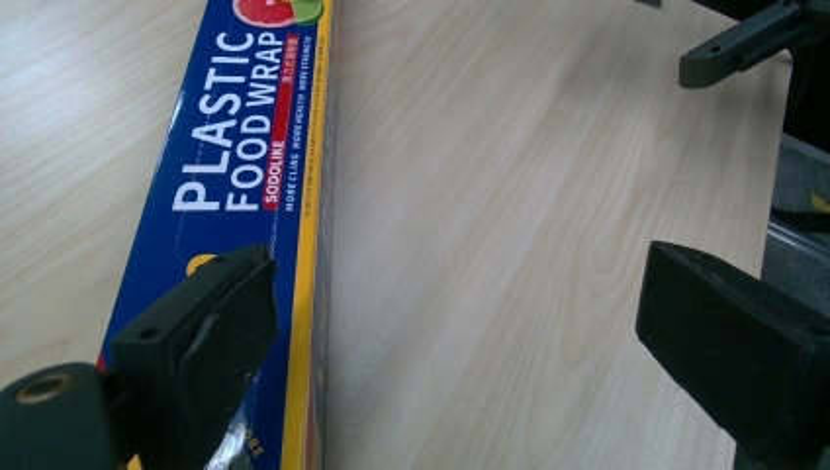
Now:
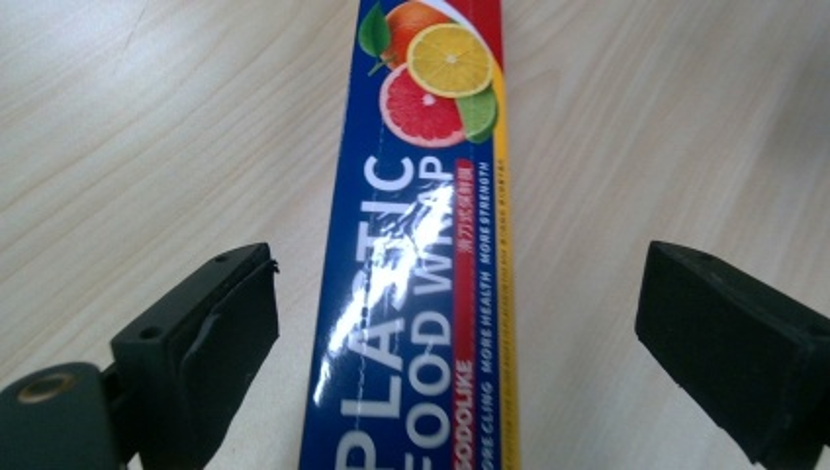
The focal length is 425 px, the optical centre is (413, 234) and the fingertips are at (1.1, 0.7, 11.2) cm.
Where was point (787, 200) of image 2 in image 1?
[581, 117]
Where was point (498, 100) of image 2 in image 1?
[324, 5]
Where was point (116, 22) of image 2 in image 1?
out of view
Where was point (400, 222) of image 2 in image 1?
[239, 67]
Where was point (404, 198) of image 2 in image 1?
[244, 54]
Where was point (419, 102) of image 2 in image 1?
[263, 3]
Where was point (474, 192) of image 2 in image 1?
[298, 52]
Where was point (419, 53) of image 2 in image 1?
out of view
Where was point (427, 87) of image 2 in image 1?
out of view
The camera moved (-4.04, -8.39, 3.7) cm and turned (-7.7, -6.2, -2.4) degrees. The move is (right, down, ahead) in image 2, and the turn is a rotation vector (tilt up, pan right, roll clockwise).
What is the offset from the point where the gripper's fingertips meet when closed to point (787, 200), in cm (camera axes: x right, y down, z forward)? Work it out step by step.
Same point in image 1: (581, 117)
Lens distortion: small
Corrected for the turn = (581, 117) rotated by (7.7, 6.2, 2.4) degrees = (653, 54)
Disparity in y = 54 - 200 = -146 px
Pixels from centre = 54 - 234 = -180 px
Depth = (focal length * move down - pixels from centre * move ahead) / disparity = (425 * (-8.39) - (-180) * 3.7) / (-146) = (-3565.75 - (-666)) / (-146) = -2899.75 / (-146) = 19.9 cm
Right of the camera ~ 17.8 cm
Down from the camera ~ -1.6 cm
From the fingertips = (right, down, depth) - fingertips = (17.8, -1.6, 19.9) - (1.1, 0.7, 11.2) = (16.7, -2.3, 8.7) cm
Would closing now pinch that exact spot? no
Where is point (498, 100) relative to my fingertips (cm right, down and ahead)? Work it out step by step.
Same point in image 1: (324, 5)
Lens distortion: small
Corrected for the turn = (324, 5) rotated by (7.7, 6.2, 2.4) degrees = (377, -73)
Disparity in y = -73 - 100 = -173 px
Pixels from centre = -73 - 234 = -307 px
Depth = (focal length * move down - pixels from centre * move ahead) / disparity = (425 * (-8.39) - (-307) * 3.7) / (-173) = (-3565.75 - (-1135.9)) / (-173) = -2429.85 / (-173) = 14.0 cm
Right of the camera = (x - centre x) * depth / focal length = (498 - 413) * 14.0 / 425 = 2.8 cm
Down from the camera = (y - centre y) * depth / focal length = (100 - 234) * 14.0 / 425 = -4.4 cm
From the fingertips = (right, down, depth) - fingertips = (2.8, -4.4, 14.0) - (1.1, 0.7, 11.2) = (1.7, -5.1, 2.8) cm
Would closing now pinch that exact spot? no
